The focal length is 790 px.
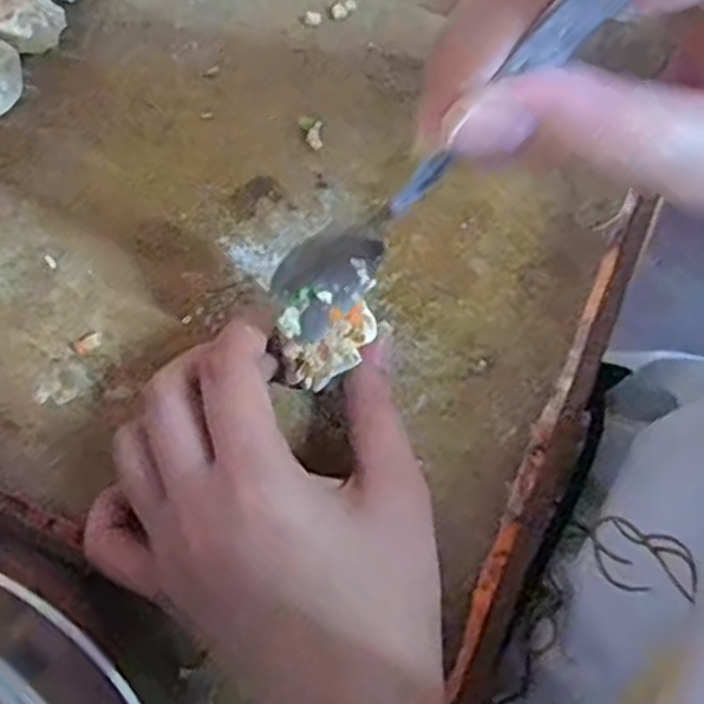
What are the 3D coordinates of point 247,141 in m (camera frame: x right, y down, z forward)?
(-0.042, -0.085, 0.308)

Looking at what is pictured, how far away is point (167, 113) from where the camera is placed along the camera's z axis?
0.306m

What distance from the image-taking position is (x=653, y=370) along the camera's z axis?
1.257 ft

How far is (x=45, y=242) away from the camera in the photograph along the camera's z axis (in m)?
0.295

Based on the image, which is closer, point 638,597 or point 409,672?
point 409,672

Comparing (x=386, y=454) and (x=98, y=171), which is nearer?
(x=386, y=454)

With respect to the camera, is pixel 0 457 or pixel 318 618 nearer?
pixel 318 618

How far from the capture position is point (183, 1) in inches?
12.27

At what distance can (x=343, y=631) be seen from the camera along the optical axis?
23.8 centimetres

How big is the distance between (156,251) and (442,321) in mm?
114

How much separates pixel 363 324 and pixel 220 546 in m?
0.091

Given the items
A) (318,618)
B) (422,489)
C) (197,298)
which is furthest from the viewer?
(197,298)

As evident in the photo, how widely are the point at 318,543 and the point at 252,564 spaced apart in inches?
0.79

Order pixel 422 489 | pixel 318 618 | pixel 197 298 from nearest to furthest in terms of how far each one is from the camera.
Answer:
pixel 318 618, pixel 422 489, pixel 197 298

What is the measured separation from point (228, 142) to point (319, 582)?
0.558ft

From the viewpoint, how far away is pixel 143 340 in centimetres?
29.4

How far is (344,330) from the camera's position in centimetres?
28.2

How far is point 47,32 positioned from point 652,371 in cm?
30.6

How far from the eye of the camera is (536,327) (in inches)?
12.22

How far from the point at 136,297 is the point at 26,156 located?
0.236 ft

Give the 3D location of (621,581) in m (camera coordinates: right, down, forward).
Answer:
(0.089, 0.076, 0.284)

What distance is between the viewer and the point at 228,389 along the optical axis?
0.826 ft

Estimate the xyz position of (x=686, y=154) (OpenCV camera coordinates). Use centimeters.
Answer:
(6.2, -3.7, 14.8)
